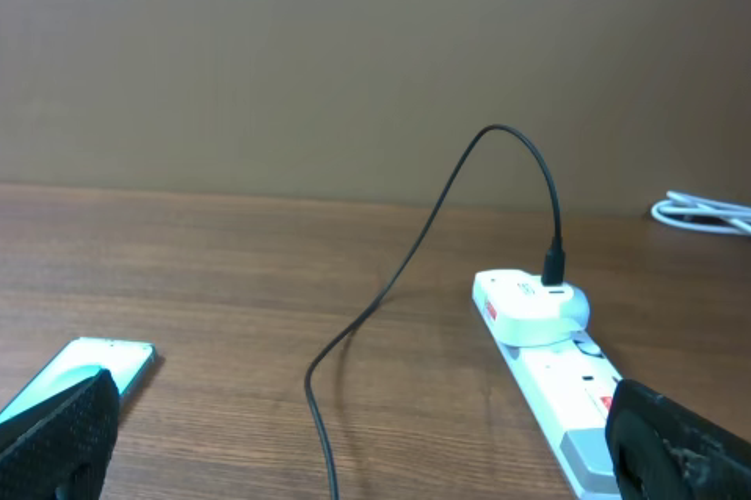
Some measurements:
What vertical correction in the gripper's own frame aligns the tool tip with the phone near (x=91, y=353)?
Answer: The gripper should go 0.170 m down.
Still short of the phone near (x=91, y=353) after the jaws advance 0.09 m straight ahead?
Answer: yep
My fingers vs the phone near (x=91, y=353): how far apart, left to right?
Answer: I'd say 0.198 m left.
